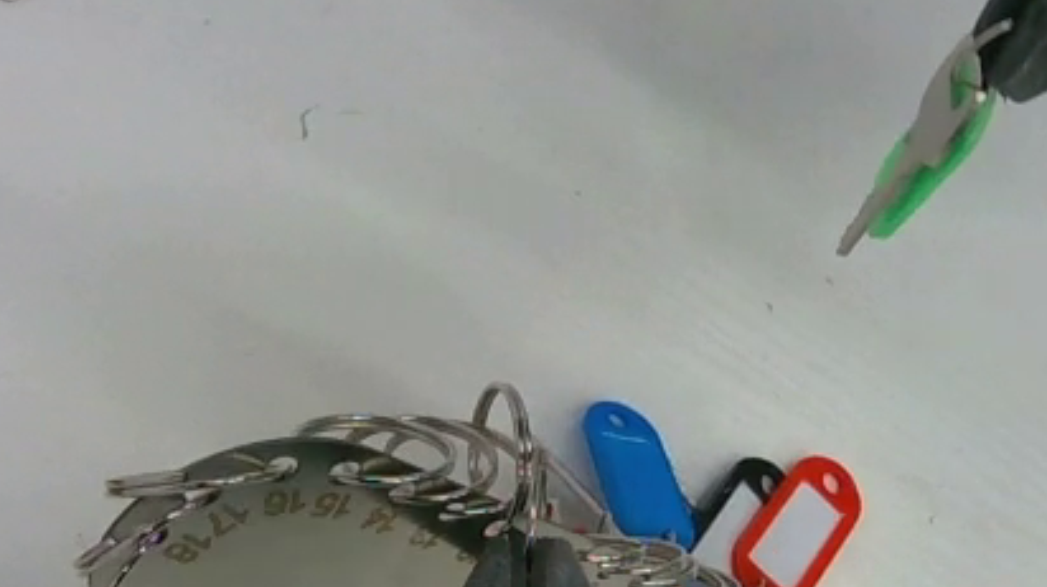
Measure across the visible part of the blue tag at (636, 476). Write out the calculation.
Actual size ≈ 1.8 cm
Edges: (604, 491), (669, 463)
Apparent size = √((669 − 604)² + (491 − 463)²) = 71 px
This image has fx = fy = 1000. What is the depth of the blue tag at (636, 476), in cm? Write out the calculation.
Distance from the camera = focal length × actual size ÷ apparent size = 1000 × 1.8 ÷ 71 = 25.4 cm
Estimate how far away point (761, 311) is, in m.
0.273
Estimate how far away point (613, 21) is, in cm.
29.4
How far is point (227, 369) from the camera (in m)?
0.246
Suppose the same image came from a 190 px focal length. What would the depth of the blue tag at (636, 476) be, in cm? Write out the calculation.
Distance from the camera = focal length × actual size ÷ apparent size = 190 × 1.8 ÷ 71 = 4.8 cm
